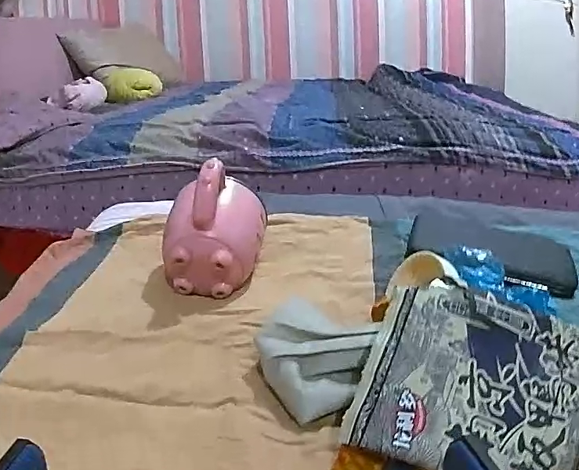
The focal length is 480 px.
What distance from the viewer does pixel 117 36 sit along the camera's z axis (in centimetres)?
250.1

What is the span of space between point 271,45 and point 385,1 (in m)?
0.731

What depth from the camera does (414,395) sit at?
7.78 inches

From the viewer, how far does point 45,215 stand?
3.413 ft

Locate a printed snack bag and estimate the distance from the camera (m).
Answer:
[479,388], 0.197 m

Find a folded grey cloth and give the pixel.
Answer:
[305, 367]

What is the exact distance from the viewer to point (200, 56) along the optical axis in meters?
2.798

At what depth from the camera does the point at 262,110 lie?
1210 millimetres

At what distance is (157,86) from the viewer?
1917mm

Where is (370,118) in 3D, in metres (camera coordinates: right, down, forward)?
(0.185, -0.267, 1.075)

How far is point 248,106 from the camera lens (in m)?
1.248

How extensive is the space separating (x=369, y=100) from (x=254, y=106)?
386mm

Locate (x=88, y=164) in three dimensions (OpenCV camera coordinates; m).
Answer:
(-0.443, -0.168, 1.012)

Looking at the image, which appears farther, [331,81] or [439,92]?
[331,81]

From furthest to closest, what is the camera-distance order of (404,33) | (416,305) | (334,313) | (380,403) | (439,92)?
(404,33) > (439,92) > (334,313) > (416,305) > (380,403)

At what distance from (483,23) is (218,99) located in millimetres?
1708

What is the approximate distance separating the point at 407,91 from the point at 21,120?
138.0 cm

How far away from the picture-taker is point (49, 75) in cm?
205.8

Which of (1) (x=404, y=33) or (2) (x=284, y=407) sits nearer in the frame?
(2) (x=284, y=407)

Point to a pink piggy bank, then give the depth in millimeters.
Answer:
[215, 246], 331 millimeters
